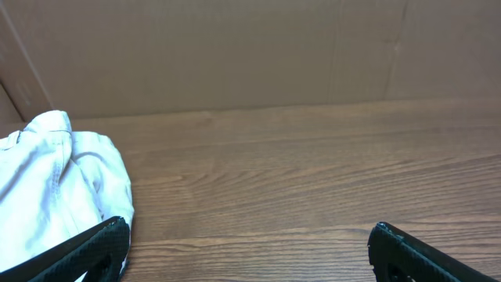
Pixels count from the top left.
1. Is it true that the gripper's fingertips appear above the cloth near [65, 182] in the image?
No.
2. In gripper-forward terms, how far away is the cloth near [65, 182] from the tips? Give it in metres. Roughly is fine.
In the gripper's forward direction, the gap from the tips to the cloth measures 0.16m.
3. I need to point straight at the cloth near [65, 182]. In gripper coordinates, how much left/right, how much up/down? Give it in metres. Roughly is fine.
The in-plane displacement from the gripper axis to the cloth near [65, 182] amounts to 0.21m left and 0.10m down.
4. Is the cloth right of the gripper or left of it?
The cloth lies to the gripper's left.
